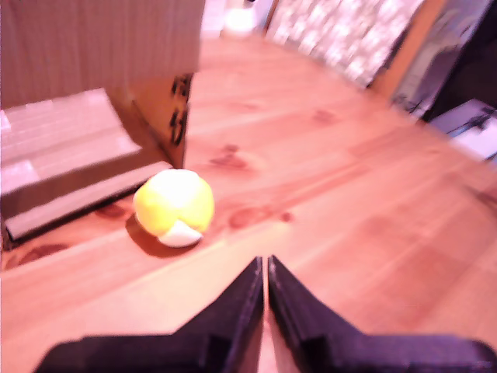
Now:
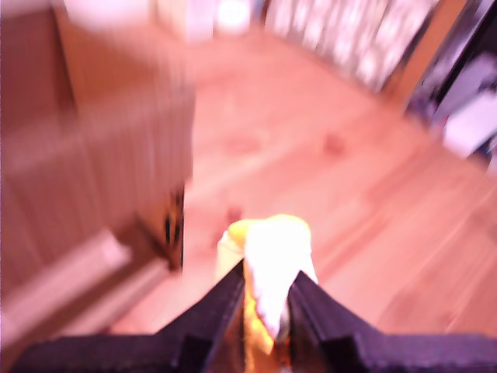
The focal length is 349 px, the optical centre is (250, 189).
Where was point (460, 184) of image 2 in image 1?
[434, 155]
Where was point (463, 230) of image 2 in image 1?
[435, 184]
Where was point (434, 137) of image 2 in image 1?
[413, 123]
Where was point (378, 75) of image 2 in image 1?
[364, 75]
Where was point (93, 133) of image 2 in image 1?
out of view
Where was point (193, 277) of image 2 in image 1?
hidden
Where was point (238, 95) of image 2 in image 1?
[240, 76]
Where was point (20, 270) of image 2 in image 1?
[66, 69]
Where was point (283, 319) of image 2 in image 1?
moved
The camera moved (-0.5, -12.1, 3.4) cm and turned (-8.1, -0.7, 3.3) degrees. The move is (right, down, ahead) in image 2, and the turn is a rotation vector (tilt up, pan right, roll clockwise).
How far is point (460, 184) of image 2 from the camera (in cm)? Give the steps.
Match in image 1: (434, 155)
Lens distortion: small
Without the rotation = (434, 155) rotated by (8.1, 0.7, -3.3) degrees = (441, 93)
Parallax in y = 93 - 184 = -91 px
Pixels from centre = 93 - 189 = -96 px
Depth = (focal length × move down - pixels from centre × move ahead) / parallax = (349 × (-12.1) - (-96) × 3.4) / (-91) = (-4222.9 - (-326.4)) / (-91) = -3896.5 / (-91) = 42.8 cm
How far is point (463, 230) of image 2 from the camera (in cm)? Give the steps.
Match in image 1: (435, 184)
Lens distortion: small
Without the rotation = (435, 184) rotated by (8.1, 0.7, -3.3) degrees = (441, 123)
Parallax in y = 123 - 230 = -107 px
Pixels from centre = 123 - 189 = -66 px
Depth = (focal length × move down - pixels from centre × move ahead) / parallax = (349 × (-12.1) - (-66) × 3.4) / (-107) = (-4222.9 - (-224.4)) / (-107) = -3998.5 / (-107) = 37.4 cm
